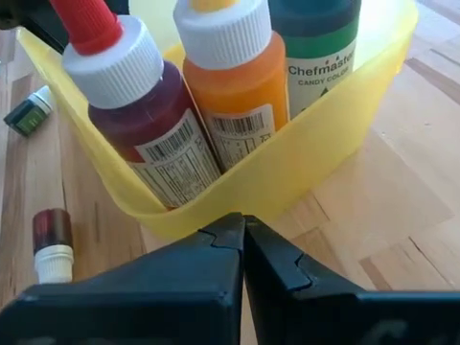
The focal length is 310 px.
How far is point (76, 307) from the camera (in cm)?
3.5
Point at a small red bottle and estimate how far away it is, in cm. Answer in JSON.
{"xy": [143, 113], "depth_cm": 9.3}
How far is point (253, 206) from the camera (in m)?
0.125
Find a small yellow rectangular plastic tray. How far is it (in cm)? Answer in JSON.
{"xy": [289, 164], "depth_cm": 12.2}
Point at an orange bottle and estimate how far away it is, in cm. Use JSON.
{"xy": [234, 72], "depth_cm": 9.6}
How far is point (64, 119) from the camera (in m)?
0.237
